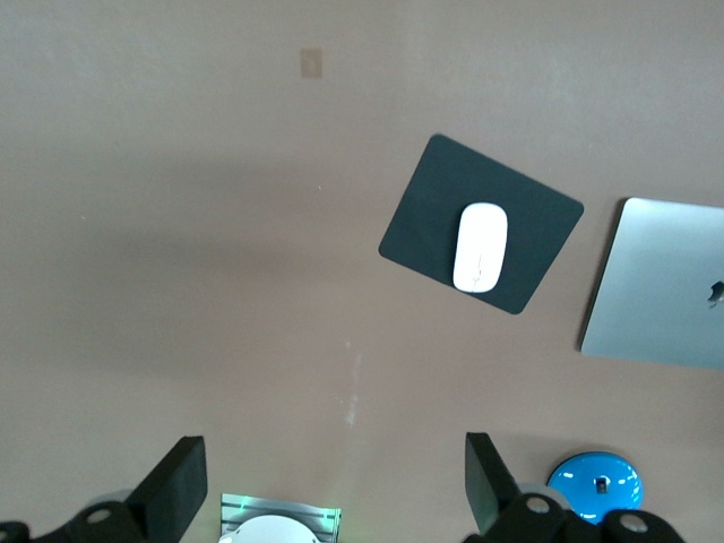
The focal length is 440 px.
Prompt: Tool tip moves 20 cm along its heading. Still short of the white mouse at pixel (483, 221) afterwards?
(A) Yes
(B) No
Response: A

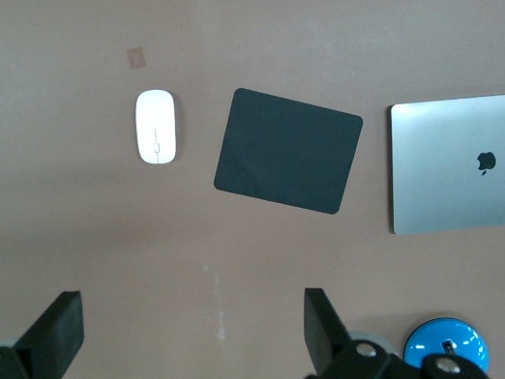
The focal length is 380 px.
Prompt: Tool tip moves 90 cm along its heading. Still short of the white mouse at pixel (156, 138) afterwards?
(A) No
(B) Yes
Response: A

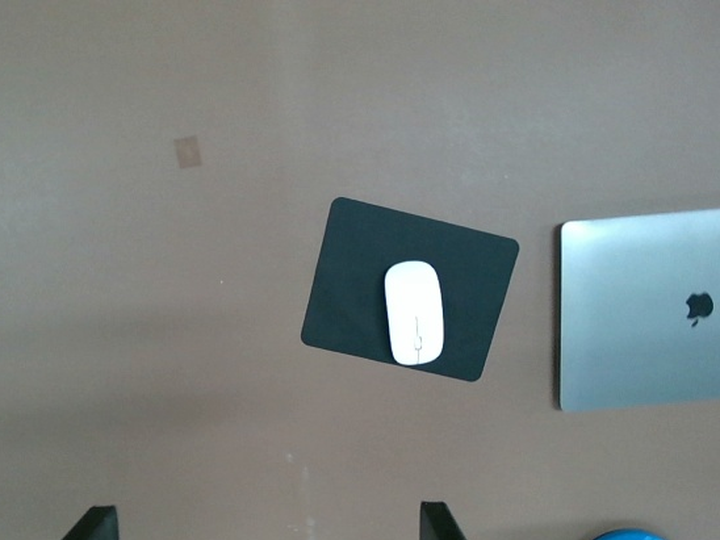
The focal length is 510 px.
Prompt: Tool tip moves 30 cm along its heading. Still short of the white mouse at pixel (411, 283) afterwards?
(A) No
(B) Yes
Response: B

